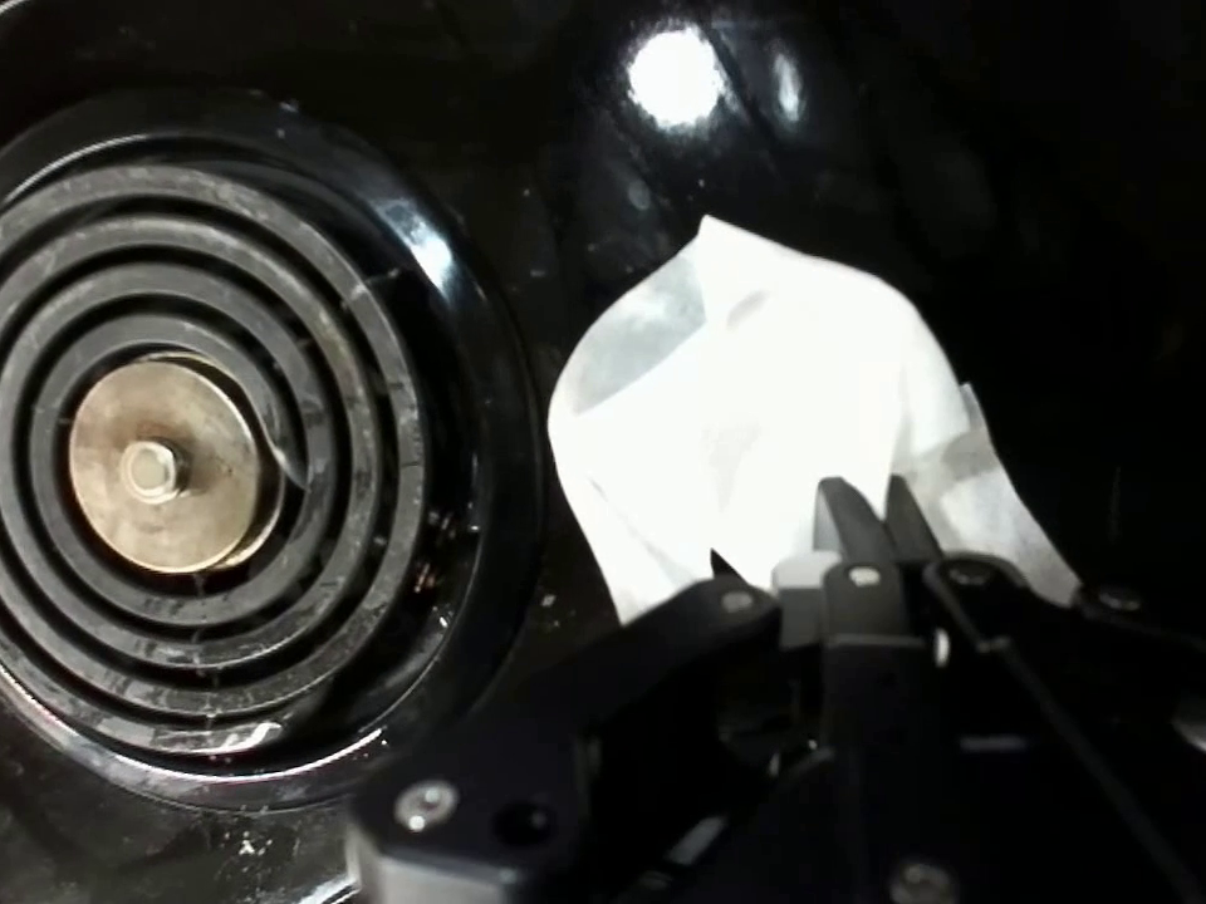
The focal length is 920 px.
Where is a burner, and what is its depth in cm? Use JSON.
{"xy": [221, 478], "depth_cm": 22.7}
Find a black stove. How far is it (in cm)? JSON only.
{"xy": [315, 205], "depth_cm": 22.0}
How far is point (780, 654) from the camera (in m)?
0.121
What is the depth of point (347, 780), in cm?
24.3
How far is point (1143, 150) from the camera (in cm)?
19.1
